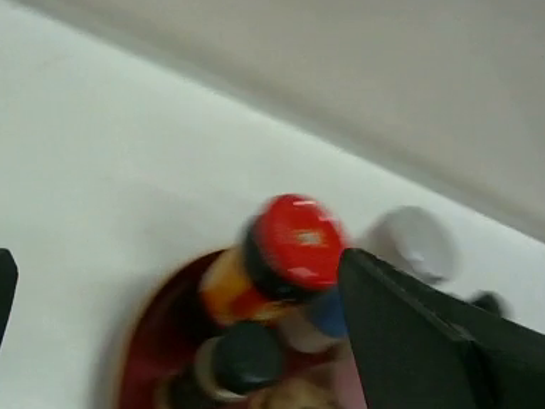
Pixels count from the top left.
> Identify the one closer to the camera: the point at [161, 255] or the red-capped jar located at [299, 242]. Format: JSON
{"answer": "red-capped jar located at [299, 242]"}
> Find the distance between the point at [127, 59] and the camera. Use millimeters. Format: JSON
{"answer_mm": 562}
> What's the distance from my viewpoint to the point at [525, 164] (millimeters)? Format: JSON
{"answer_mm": 747}
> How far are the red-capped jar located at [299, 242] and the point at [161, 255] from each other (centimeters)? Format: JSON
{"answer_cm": 15.3}
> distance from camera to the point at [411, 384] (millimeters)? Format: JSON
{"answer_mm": 107}
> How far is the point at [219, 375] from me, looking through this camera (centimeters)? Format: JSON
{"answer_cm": 31.5}
